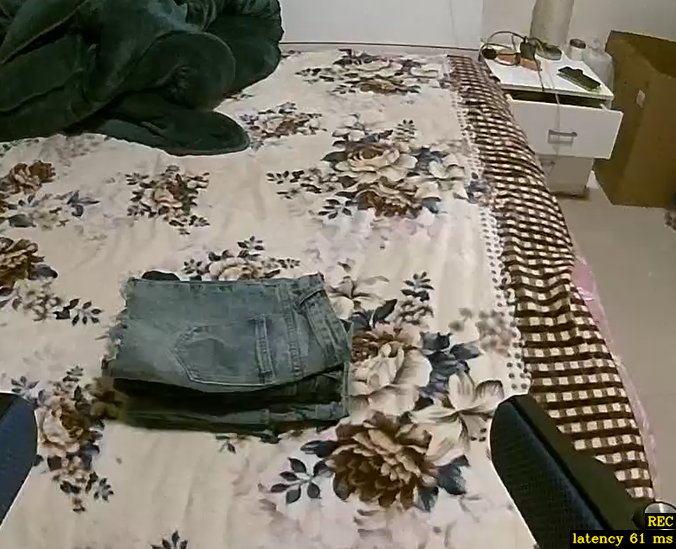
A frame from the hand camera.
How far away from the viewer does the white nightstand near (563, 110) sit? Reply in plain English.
1.67 metres, roughly.
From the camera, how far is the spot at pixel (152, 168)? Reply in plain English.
1.21 metres, roughly.
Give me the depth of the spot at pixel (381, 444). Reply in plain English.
0.75 metres, roughly.
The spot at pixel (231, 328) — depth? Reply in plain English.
0.76 metres, roughly.
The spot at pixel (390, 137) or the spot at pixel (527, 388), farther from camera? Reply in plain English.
It would be the spot at pixel (390, 137).
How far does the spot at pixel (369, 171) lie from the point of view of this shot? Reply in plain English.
Estimated at 1.23 metres.
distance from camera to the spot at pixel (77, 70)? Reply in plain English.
Roughly 1.22 metres from the viewpoint.
